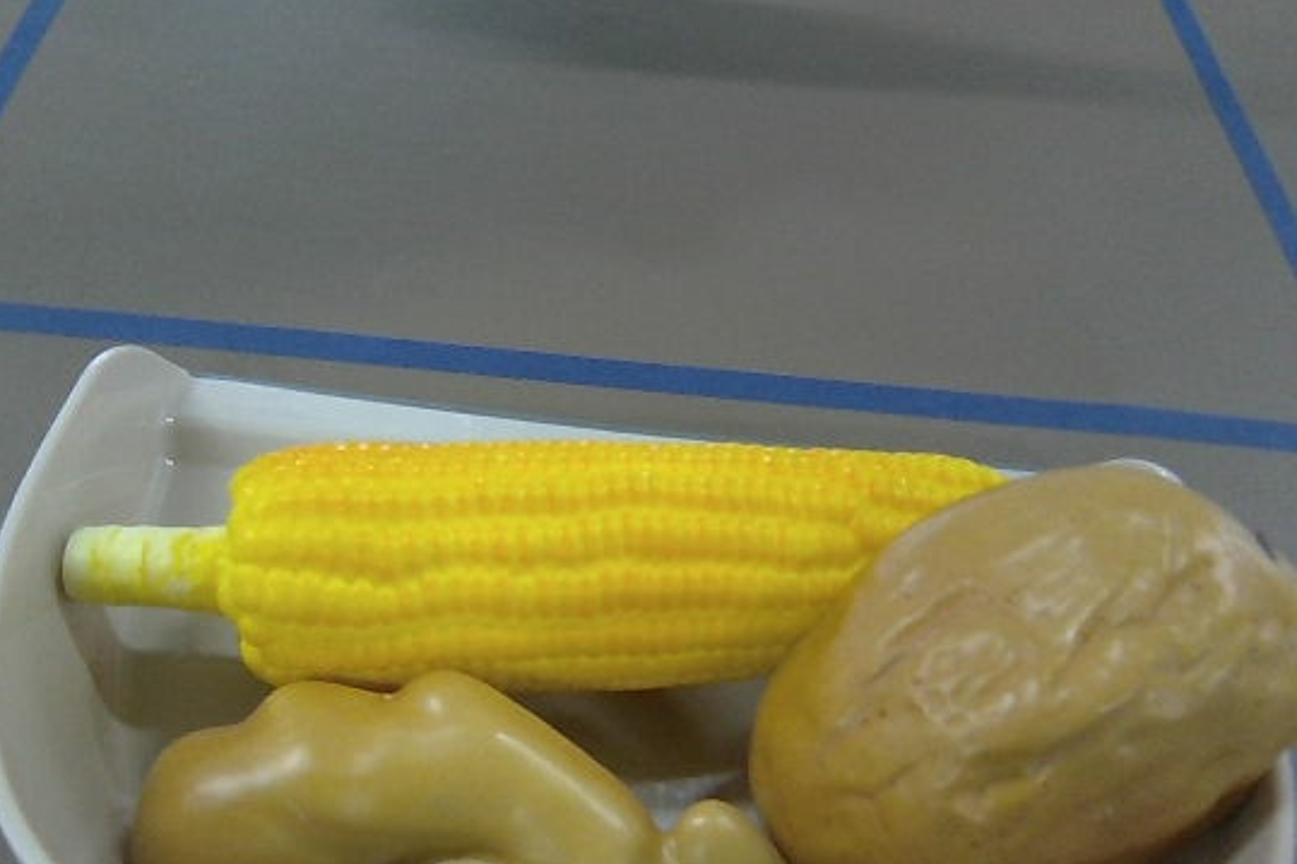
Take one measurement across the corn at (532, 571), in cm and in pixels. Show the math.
Actual span ≈ 4.5 cm
Edge pixels: (532, 441), (532, 689)
Span in pixels = 689 - 441 = 248 px
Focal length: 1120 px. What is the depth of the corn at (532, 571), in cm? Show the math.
Distance = focal length · actual span / span in pixels = 1120 · 4.5 / 248 = 20.3 cm
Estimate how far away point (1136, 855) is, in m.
0.177
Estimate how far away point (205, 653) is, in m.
0.234
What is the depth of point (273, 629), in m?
0.195
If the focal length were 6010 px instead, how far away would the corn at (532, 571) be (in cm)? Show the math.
Distance = focal length · actual span / span in pixels = 6010 · 4.5 / 248 = 109.1 cm
